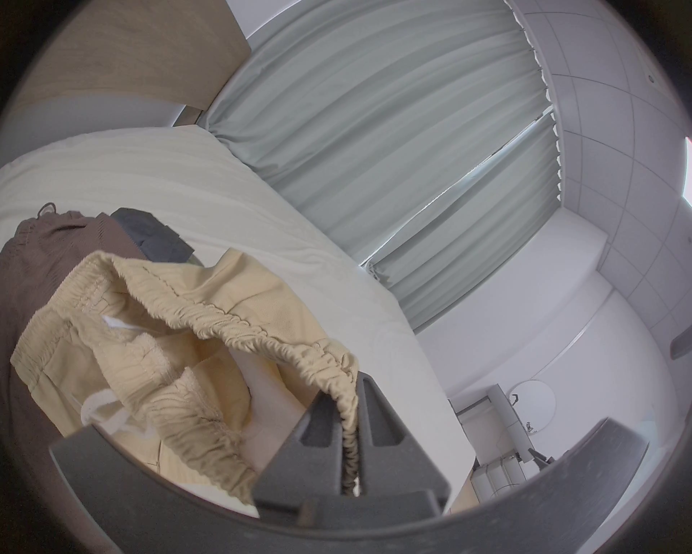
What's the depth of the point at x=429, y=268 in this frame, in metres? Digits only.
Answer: 1.65
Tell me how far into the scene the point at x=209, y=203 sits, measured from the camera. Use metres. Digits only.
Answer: 0.42
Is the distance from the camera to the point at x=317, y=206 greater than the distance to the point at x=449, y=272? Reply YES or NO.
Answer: NO
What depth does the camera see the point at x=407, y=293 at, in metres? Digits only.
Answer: 1.79
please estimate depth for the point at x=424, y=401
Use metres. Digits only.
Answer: 0.67
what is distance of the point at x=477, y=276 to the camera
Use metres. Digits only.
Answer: 1.84
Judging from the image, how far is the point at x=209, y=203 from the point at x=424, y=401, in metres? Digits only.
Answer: 1.05
